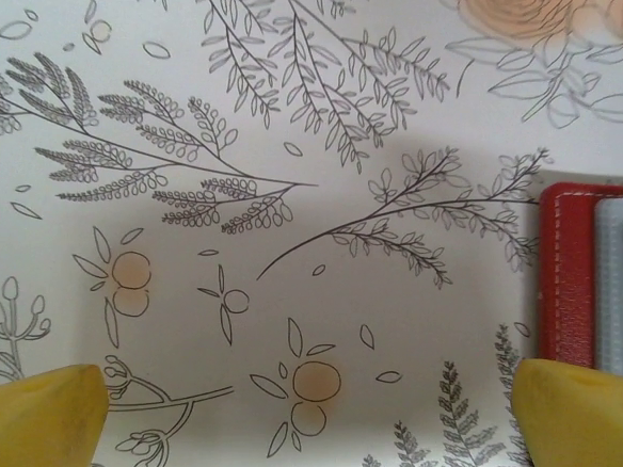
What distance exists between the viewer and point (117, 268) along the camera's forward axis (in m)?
0.111

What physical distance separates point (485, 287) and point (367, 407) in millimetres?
46

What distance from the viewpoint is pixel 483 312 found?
0.115 metres

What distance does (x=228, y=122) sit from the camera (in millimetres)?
114

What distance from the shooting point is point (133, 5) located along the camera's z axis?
11.5 centimetres

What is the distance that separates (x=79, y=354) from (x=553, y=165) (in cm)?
14.0

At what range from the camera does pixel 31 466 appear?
2.71 inches

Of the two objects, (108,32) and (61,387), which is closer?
(61,387)

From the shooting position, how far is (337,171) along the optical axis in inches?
4.52

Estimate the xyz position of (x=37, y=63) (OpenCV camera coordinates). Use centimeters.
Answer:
(-7.6, -4.7, 11.3)

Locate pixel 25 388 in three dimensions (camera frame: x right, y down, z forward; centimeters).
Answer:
(-5.5, 3.0, 7.8)

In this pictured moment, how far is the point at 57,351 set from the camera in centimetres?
10.9

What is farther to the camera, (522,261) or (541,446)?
(522,261)

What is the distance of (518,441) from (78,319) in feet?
0.405

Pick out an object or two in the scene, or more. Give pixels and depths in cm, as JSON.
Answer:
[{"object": "holder", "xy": [566, 282], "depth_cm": 10.8}]

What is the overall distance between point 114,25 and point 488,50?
106 millimetres

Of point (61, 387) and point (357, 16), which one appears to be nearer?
point (61, 387)

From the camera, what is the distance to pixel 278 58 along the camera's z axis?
0.116 meters
